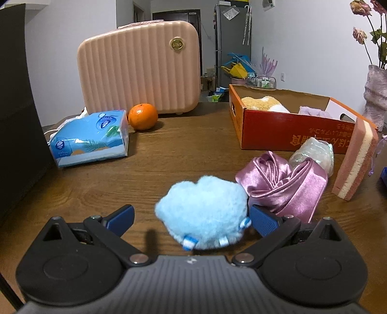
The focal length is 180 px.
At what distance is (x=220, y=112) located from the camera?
457 millimetres

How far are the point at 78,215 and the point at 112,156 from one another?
11.9cm

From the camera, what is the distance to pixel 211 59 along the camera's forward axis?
13.382 feet

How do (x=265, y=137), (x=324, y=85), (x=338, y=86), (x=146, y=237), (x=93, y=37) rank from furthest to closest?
1. (x=324, y=85)
2. (x=338, y=86)
3. (x=93, y=37)
4. (x=265, y=137)
5. (x=146, y=237)

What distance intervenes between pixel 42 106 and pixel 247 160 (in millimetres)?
3695

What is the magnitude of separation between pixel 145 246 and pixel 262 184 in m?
0.125

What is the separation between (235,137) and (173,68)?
0.207 m

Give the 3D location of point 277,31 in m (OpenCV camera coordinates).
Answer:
(0.933, -1.438, 1.443)

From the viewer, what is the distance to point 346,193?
17.4 cm

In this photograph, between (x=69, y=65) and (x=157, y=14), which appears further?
(x=157, y=14)

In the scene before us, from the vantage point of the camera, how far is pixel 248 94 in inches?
17.58

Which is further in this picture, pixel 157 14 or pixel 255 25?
pixel 157 14

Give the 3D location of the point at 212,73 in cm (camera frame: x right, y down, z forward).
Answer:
(49.5, -217.0, 406.9)

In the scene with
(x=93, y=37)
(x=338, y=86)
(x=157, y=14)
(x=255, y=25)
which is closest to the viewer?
(x=93, y=37)

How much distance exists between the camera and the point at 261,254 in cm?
6.2

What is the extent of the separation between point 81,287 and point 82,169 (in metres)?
0.270

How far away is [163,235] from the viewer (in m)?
0.166

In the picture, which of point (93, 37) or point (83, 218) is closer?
point (83, 218)

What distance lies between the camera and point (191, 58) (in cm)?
35.4

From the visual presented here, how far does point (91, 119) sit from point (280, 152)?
334mm

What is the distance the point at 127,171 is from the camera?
0.255 meters

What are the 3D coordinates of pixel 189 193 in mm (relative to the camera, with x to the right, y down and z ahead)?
(-3, 28, 161)

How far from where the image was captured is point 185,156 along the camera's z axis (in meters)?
0.284
